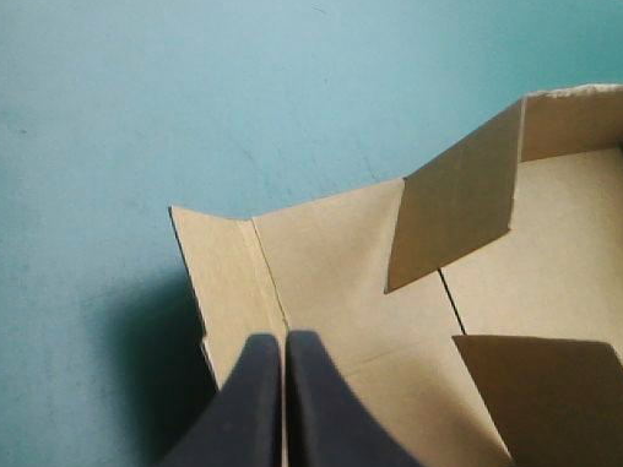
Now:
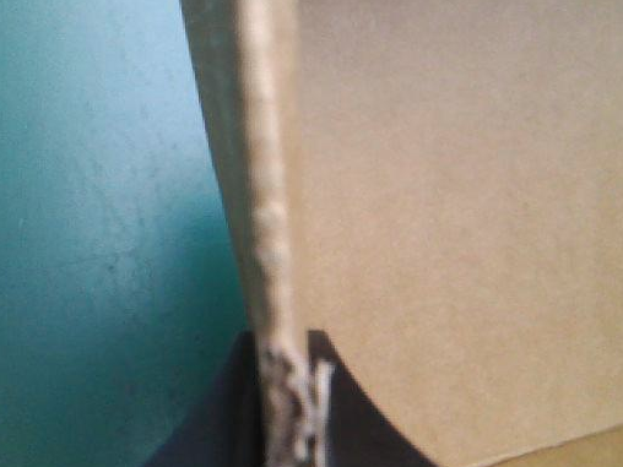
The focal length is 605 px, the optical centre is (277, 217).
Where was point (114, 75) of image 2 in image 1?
[296, 137]
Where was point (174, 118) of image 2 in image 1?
[335, 169]
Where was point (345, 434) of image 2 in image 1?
on the gripper
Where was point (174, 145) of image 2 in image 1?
[338, 186]
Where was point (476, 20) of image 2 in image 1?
[605, 88]
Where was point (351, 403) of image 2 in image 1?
on the gripper
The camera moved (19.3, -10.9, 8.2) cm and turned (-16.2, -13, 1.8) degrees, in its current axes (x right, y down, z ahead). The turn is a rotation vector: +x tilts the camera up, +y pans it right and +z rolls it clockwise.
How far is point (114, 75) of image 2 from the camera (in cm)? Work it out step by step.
In image 1: (296, 137)
Lens distortion: small
Without the rotation = (296, 137) rotated by (16.2, 13, -1.8) degrees = (440, -59)
Parallax in x = 440 - 114 = 326 px
Pixels from centre = 440 - 277 = 163 px
Depth = (focal length * move right - pixels from centre * move ahead) / parallax = (605 * 19.3 - 163 * 8.2) / 326 = (11676.5 - 1336.6) / 326 = 10339.9 / 326 = 31.7 cm
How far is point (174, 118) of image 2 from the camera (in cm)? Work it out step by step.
In image 1: (335, 169)
Lens distortion: small
Without the rotation = (335, 169) rotated by (16.2, 13, -1.8) degrees = (485, -25)
Parallax in x = 485 - 174 = 311 px
Pixels from centre = 485 - 277 = 208 px
Depth = (focal length * move right - pixels from centre * move ahead) / parallax = (605 * 19.3 - 208 * 8.2) / 311 = (11676.5 - 1705.6) / 311 = 9970.9 / 311 = 32.1 cm
